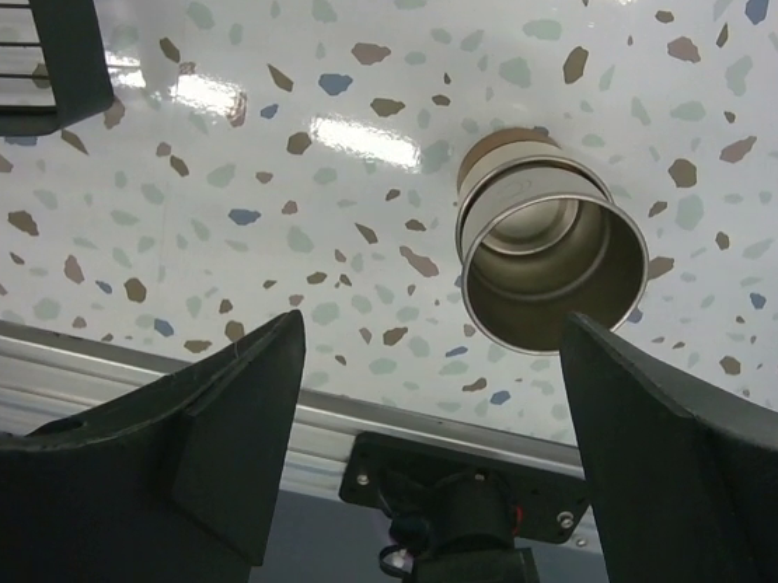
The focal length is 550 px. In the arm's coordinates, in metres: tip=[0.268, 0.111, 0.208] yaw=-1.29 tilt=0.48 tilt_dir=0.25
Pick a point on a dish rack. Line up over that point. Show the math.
Dish rack: at (65, 49)
Spot straight below the gripper: (427, 157)
Error right in the image ≈ -0.171 m
Error up in the image ≈ 0.064 m
Image right, in the arm's axes = (cos(yaw), sin(yaw)) = (cos(-1.29), sin(-1.29)) = (0.277, -0.961)
Image up, in the arm's axes = (-sin(yaw), cos(yaw)) = (0.961, 0.277)
Move = error right × image right + error up × image up = -0.171 × (0.277, -0.961) + 0.064 × (0.961, 0.277) = (0.014, 0.182) m
Goal = tip + move = (0.268, 0.111) + (0.014, 0.182) = (0.282, 0.293) m
Distance to move = √(0.014² + 0.182²) = 0.183 m
Lined up to begin with (within 0.02 m)? 0.183 ≥ 0.02, so no
